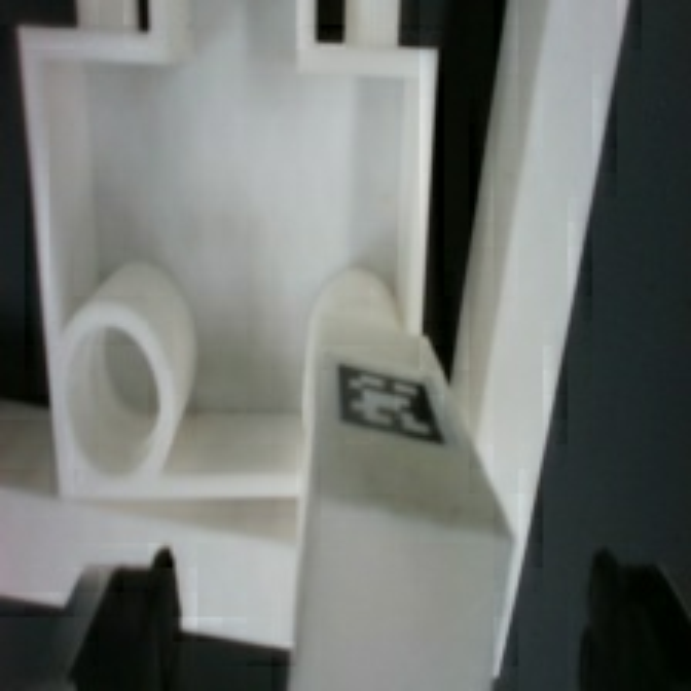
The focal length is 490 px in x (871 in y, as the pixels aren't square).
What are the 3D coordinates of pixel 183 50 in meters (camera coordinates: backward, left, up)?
(-0.135, 0.046, 0.045)

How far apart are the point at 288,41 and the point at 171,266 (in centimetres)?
5.4

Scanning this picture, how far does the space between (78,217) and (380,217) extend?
8.9 centimetres

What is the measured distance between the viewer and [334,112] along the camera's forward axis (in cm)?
15.0

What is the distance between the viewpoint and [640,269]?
16.7 centimetres

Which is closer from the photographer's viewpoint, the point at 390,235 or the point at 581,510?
the point at 390,235

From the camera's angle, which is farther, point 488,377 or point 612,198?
point 612,198

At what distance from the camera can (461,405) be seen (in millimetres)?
156

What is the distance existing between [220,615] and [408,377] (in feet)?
0.25

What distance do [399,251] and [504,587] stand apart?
88mm

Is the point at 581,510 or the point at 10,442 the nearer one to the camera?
the point at 10,442

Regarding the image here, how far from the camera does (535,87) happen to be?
12.6 cm

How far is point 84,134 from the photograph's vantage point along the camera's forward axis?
0.472 feet

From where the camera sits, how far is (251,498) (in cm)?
15.0

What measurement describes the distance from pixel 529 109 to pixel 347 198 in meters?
0.06

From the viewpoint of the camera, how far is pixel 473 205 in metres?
0.16

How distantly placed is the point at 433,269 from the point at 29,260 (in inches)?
5.08

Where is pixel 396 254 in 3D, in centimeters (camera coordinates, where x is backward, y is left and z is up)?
(-15.7, -1.5, 1.6)

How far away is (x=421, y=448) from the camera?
0.09m

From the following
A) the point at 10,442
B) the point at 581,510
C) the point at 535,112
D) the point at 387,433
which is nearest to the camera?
the point at 387,433

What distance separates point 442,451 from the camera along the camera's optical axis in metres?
0.09

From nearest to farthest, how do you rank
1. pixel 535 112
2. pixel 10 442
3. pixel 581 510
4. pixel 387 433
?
pixel 387 433 → pixel 535 112 → pixel 10 442 → pixel 581 510

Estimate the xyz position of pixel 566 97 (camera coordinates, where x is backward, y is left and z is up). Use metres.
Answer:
(-0.125, -0.055, 0.035)
